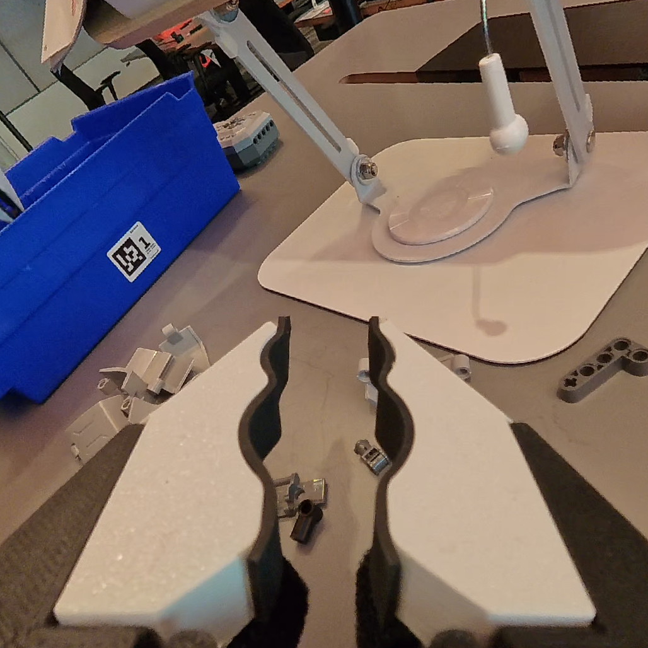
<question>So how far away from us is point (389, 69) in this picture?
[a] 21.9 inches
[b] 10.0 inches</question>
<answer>[a]</answer>
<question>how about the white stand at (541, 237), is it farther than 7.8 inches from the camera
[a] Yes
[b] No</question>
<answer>[a]</answer>
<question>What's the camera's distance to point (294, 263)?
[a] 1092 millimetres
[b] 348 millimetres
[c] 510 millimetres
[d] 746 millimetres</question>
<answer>[b]</answer>
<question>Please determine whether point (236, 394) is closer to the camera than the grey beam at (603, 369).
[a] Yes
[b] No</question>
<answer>[a]</answer>
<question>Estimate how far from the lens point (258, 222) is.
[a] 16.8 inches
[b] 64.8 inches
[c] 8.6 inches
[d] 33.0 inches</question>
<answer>[a]</answer>
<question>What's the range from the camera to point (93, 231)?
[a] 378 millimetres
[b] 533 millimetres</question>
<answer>[a]</answer>
